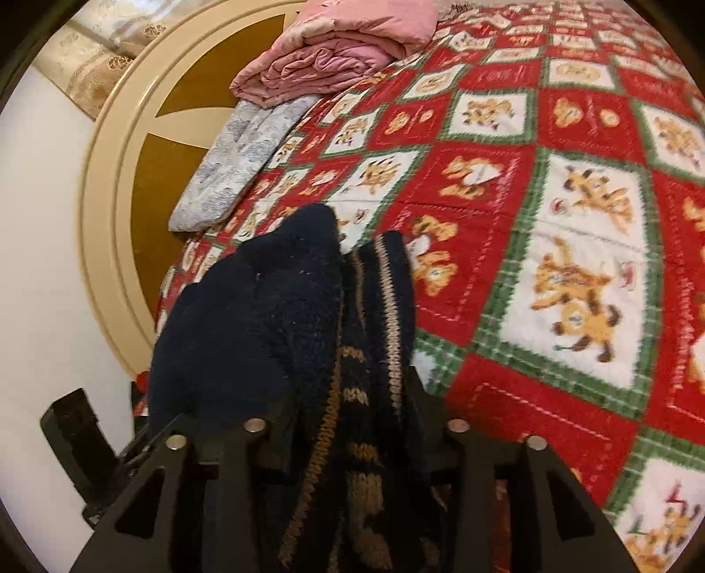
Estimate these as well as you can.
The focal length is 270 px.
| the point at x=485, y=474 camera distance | 2.2 in |
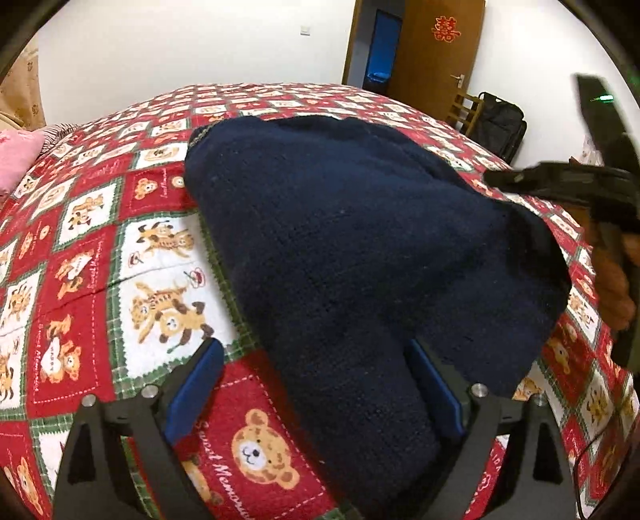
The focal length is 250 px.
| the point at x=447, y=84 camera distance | 60.3 in |
